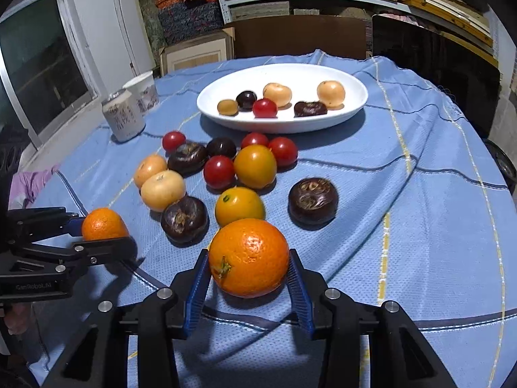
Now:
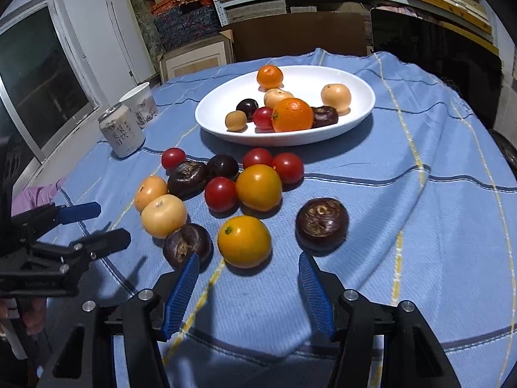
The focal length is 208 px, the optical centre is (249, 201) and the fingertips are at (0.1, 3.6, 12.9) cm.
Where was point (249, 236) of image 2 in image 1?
[245, 205]
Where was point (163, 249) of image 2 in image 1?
[161, 220]
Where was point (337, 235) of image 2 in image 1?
[327, 209]
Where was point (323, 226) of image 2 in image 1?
[314, 199]
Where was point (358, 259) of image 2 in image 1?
[347, 235]
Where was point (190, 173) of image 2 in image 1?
[190, 153]
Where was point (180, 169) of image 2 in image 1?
[180, 149]
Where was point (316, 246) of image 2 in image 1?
[307, 218]
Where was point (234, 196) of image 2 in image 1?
[232, 174]
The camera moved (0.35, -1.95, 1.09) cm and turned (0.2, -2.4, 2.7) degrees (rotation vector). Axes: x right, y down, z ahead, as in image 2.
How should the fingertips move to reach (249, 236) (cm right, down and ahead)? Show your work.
Match in image 1: (245, 205)
Lens distortion: small
With the camera's turn undone = (245, 205) rotated by (-0.2, 2.4, -2.7) degrees = (254, 206)
Parallax in y = 206 − 236 = -30 px
Pixels from centre = 206 − 201 = 5 px
Depth = (focal length × move down − pixels from centre × move ahead) ÷ parallax = (208 × (-1.95) − 5 × 1.09) ÷ (-30) = (-405.6 − 5.45) ÷ (-30) = -411.05 ÷ (-30) = 13.7 cm
Right of the camera = (x − centre x) × depth ÷ focal length = (249 − 249) × 13.7 ÷ 208 = 0.0 cm
Down from the camera = (y − centre y) × depth ÷ focal length = (236 − 201) × 13.7 ÷ 208 = 2.3 cm
From the fingertips = (right, down, depth) − fingertips = (0.0, 2.3, 13.7) − (0.1, 3.6, 12.9) = (-0.1, -1.3, 0.8) cm
Is that point where the fingertips would close? maybe
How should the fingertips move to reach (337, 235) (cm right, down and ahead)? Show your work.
Match in image 1: (327, 209)
Lens distortion: too large to triangulate
Depth ≈ 13.1 cm
Right of the camera ≈ 6.0 cm
Down from the camera ≈ 2.3 cm
From the fingertips = (right, down, depth) − fingertips = (6.0, 2.3, 13.1) − (0.1, 3.6, 12.9) = (5.9, -1.3, 0.2) cm
Is that point where the fingertips would close? no
